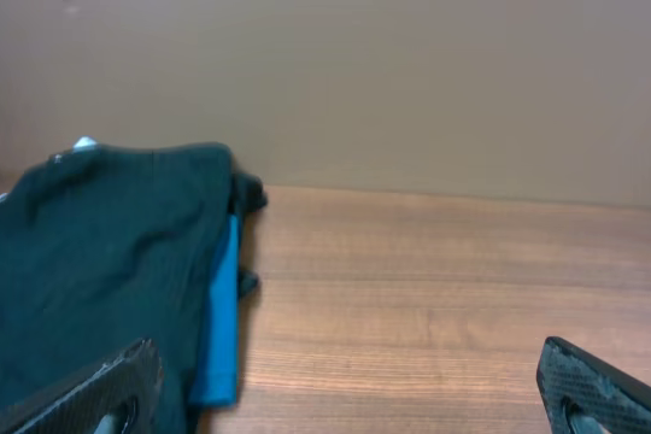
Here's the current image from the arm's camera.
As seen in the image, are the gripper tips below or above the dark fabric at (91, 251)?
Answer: below
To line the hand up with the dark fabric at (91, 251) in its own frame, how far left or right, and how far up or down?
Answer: left by 22.7 centimetres / down by 10.2 centimetres
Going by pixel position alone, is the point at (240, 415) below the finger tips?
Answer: yes
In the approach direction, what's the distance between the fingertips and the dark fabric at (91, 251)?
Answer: 21.8 centimetres
